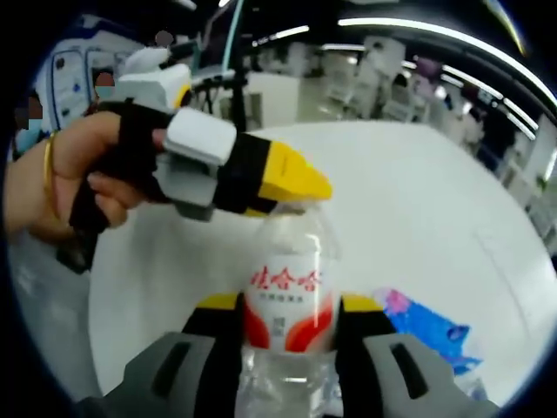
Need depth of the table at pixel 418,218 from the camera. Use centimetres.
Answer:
Estimated at 22 cm.
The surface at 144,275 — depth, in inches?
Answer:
That's 6 in.
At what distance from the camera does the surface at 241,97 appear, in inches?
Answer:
I'd estimate 19 in.
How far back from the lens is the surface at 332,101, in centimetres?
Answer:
Approximately 267 cm.
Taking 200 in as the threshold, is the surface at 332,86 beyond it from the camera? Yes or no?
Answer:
no
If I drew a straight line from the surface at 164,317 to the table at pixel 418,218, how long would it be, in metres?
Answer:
The distance is about 0.33 m.
